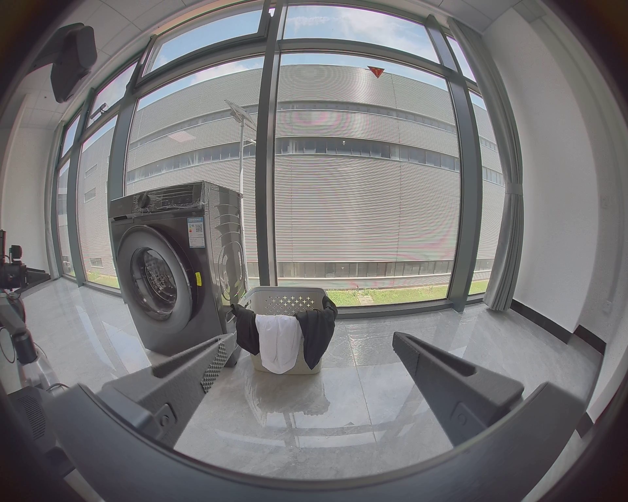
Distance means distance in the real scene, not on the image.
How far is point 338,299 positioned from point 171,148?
179.3 cm

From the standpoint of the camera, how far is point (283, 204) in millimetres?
1073

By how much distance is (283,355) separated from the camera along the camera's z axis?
0.594 metres

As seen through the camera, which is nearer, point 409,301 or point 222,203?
point 222,203

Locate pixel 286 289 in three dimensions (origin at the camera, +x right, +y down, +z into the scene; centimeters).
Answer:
(-14.0, 20.2, 87.3)

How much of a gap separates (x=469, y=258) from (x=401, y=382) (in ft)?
3.478

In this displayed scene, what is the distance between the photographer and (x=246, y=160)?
101.8 centimetres

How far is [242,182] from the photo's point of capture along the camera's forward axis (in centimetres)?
102.5

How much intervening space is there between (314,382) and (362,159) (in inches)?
51.44

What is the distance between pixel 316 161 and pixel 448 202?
1.057 metres

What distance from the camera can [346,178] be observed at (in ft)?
3.446

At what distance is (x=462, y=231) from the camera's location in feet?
3.619

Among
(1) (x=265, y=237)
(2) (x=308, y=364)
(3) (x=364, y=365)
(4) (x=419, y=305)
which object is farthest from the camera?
(4) (x=419, y=305)

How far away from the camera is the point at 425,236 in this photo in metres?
1.141

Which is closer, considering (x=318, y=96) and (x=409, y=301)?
(x=318, y=96)

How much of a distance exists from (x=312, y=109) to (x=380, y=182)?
2.226ft

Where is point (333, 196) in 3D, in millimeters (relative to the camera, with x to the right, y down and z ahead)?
(133, -354, 1070)

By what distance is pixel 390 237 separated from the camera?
3.720ft

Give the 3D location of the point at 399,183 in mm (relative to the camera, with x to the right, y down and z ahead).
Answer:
(597, -468, 1065)

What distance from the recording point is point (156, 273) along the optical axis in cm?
66.0

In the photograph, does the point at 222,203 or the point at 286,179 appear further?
the point at 286,179

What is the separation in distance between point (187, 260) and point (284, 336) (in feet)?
1.531

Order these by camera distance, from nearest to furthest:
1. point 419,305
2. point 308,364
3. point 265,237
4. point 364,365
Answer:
point 308,364, point 364,365, point 265,237, point 419,305
